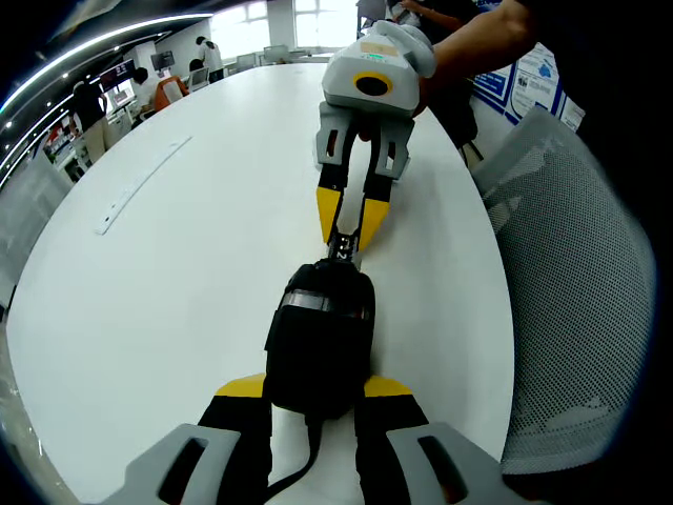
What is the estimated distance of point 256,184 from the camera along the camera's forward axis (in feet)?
0.880

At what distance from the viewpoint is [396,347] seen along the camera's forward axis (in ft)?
0.536

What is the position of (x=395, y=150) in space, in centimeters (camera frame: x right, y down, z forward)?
(6.4, -10.5, 17.8)

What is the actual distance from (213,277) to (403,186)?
0.245 meters

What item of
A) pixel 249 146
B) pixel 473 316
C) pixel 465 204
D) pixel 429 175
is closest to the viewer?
pixel 473 316

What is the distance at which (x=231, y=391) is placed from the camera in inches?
3.24

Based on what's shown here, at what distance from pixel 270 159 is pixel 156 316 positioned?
10.27 inches

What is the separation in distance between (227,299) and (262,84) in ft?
2.930

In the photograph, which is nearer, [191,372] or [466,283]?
[191,372]

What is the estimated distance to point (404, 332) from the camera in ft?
0.555

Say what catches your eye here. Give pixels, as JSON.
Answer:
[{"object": "grey mesh chair", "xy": [572, 306]}]

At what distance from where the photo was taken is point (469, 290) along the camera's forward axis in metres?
0.185

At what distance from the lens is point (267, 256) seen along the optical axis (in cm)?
21.0

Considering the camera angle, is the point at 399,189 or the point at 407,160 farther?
the point at 399,189

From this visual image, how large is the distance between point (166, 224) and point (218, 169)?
11.9 centimetres

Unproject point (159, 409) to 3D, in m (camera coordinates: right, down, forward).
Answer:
(-0.151, 0.131, 0.128)

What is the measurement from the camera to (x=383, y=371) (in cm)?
15.4

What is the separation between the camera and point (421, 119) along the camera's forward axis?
1.333 feet
